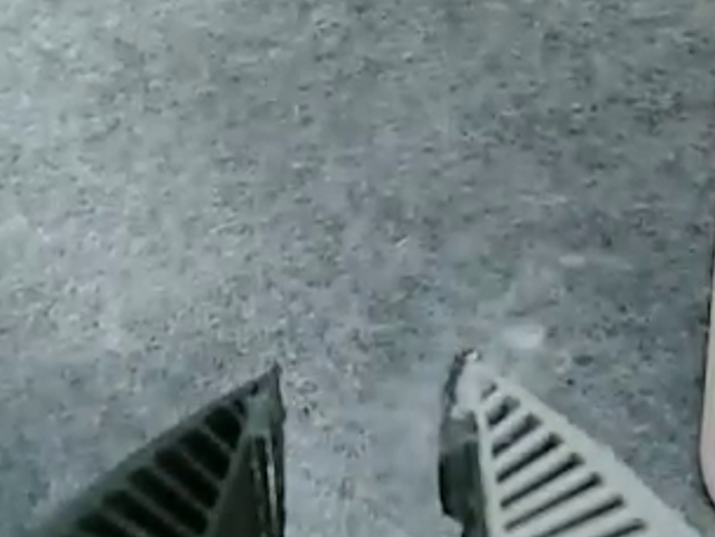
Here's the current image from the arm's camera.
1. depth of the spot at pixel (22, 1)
Around 27.9 cm
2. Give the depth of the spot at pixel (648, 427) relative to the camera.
Around 20.7 cm
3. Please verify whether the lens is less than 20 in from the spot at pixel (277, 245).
Yep
